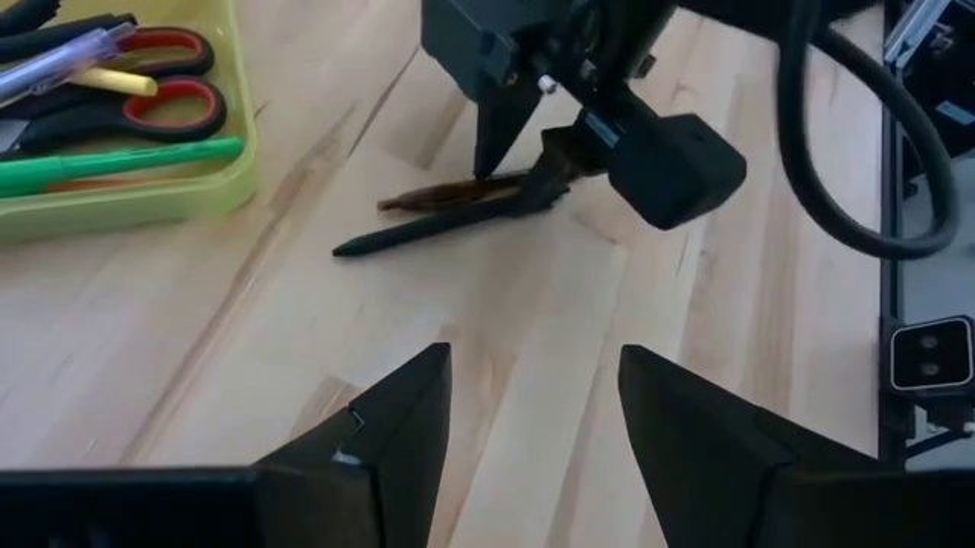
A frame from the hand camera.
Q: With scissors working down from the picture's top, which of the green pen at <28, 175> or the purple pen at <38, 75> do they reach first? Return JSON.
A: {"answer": "the purple pen"}
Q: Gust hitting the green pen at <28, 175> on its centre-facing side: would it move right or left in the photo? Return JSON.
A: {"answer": "left"}
